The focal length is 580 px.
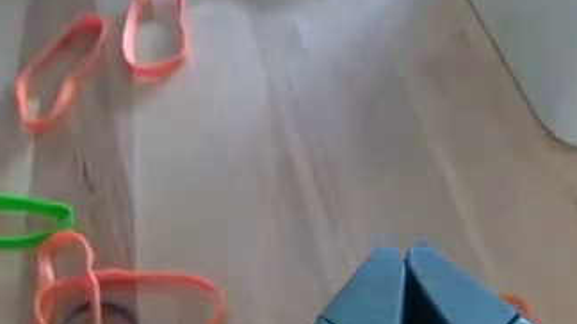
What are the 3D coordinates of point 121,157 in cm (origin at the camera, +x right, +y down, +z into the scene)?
(-7.4, -0.2, 27.0)

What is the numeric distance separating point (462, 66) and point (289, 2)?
10.5 cm

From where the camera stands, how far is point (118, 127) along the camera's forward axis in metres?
0.281

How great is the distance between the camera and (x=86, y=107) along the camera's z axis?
0.289 m

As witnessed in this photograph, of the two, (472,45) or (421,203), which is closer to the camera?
(421,203)

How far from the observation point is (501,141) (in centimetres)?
26.3

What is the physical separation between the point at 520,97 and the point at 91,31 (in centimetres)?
22.9

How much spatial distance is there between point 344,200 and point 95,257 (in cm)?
10.4

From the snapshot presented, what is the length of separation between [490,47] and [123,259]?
21.2 centimetres

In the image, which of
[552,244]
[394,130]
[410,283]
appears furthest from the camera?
[394,130]

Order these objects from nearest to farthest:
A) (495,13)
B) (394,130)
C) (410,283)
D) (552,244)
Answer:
(410,283) < (552,244) < (394,130) < (495,13)

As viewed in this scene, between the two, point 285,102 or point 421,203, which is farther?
point 285,102

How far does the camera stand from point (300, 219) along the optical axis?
24.4cm

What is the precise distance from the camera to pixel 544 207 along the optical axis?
0.240 metres

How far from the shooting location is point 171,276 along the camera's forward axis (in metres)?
0.229

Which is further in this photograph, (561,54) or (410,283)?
(561,54)

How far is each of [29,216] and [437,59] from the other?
0.676 ft

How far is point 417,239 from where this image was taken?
0.234m

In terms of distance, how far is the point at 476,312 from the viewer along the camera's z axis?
7.3cm

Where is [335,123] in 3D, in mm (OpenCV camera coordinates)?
(23, -18, 275)

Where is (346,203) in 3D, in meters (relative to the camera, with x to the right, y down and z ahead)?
(0.026, 0.018, 0.248)

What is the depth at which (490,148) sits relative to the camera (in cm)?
26.0

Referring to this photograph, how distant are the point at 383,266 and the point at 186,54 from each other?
23.9 cm
